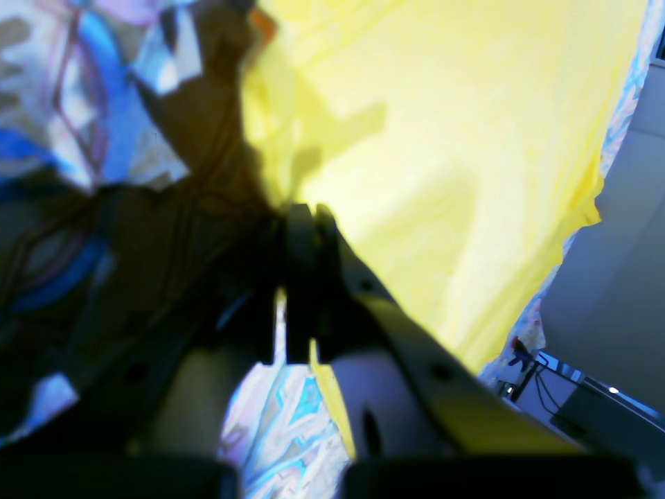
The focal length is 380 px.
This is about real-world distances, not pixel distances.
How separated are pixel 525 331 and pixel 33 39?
1191mm

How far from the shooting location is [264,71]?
0.326 ft

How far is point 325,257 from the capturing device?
3.91 inches

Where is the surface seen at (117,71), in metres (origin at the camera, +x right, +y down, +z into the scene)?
(-0.043, -0.035, 0.071)

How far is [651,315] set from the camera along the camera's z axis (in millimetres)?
856

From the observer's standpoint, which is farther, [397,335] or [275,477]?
[275,477]

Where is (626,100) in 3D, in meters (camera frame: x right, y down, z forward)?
(0.414, -0.211, 0.571)

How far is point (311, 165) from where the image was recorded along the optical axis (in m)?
0.128

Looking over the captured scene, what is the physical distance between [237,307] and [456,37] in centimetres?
15.0

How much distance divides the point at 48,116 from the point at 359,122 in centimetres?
9.7

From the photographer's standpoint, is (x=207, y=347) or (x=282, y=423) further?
(x=282, y=423)

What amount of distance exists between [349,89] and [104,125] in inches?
3.18

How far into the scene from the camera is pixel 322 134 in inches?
4.97

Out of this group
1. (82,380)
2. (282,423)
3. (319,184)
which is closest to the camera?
(82,380)

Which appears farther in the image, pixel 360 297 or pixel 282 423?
pixel 282 423

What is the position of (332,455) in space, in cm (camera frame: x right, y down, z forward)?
(-0.1, 14.5, 26.3)

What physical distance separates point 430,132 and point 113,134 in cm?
13.9

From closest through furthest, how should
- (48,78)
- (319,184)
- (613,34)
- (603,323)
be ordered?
1. (48,78)
2. (319,184)
3. (613,34)
4. (603,323)

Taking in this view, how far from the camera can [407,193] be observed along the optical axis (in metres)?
0.184

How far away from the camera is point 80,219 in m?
0.075

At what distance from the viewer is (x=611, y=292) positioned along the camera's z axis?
883mm

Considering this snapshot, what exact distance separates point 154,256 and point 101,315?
0.74 inches

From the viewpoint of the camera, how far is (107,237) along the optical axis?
8.1 cm
